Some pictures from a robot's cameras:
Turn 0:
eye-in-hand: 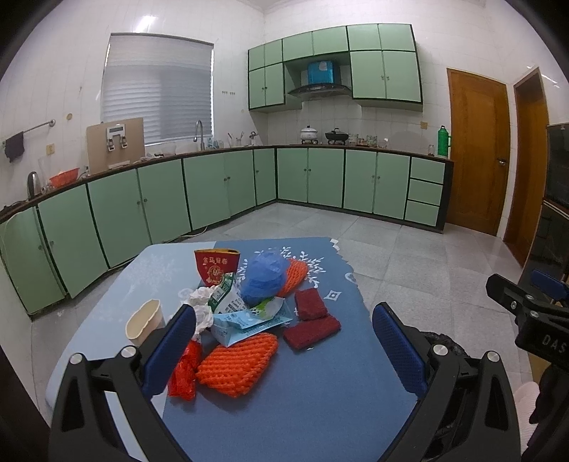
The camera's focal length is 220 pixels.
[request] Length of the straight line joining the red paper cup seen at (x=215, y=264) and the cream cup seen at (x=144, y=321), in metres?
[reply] Approximately 0.179 meters.
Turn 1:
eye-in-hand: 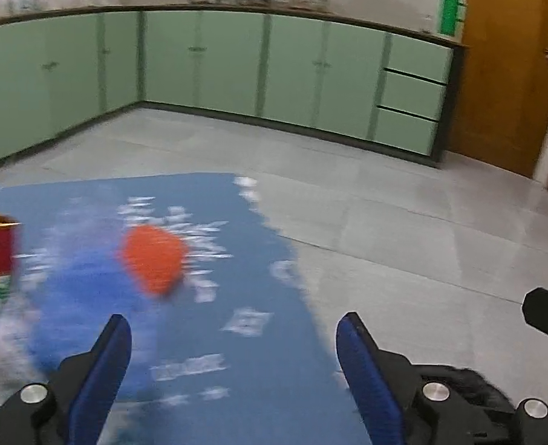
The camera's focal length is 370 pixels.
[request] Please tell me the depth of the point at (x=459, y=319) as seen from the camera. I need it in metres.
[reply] Approximately 1.030 meters.
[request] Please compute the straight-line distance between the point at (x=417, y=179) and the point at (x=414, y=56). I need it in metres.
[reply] Approximately 0.704 meters.
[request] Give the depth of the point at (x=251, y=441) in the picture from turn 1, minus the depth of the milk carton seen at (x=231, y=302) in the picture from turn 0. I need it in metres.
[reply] -0.123 meters.
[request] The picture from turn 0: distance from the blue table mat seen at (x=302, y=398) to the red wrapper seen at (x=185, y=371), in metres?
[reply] Approximately 0.145 meters.
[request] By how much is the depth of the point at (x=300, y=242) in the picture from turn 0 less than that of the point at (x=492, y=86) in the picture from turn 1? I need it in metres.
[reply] 1.599 meters.
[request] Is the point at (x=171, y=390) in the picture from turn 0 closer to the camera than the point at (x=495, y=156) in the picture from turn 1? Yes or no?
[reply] Yes.
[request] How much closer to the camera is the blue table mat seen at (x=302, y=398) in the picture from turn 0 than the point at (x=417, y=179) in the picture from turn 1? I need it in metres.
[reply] 1.700 meters.
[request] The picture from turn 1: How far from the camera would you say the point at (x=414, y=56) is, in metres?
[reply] Approximately 1.850 meters.
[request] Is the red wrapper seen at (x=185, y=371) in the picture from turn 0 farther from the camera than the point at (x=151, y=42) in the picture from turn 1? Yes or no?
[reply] No.
